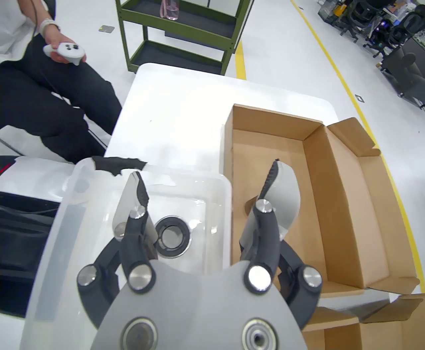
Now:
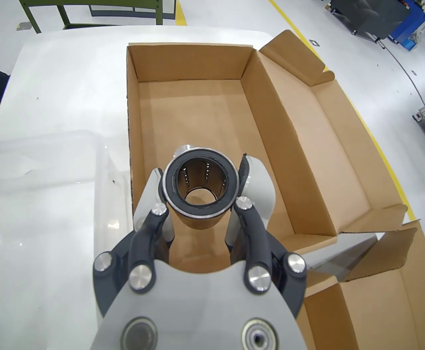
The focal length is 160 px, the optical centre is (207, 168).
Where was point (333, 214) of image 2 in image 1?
[364, 272]
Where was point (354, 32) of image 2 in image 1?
[400, 94]
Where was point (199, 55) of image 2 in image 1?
[279, 120]
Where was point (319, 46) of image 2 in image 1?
[364, 102]
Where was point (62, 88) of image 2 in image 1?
[170, 118]
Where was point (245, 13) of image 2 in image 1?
[299, 59]
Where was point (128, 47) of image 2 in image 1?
[233, 106]
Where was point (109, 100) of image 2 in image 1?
[203, 136]
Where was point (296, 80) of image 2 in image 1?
[348, 151]
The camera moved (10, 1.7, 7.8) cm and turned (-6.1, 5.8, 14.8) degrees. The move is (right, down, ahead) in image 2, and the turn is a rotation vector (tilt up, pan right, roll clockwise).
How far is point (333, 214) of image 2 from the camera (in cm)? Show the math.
Match in image 1: (364, 272)
Lens distortion: too large to triangulate
Estimated depth ≈ 17.7 cm
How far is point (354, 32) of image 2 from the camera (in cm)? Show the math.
Match in image 1: (400, 94)
Lens distortion: too large to triangulate
Estimated depth ≈ 197.6 cm
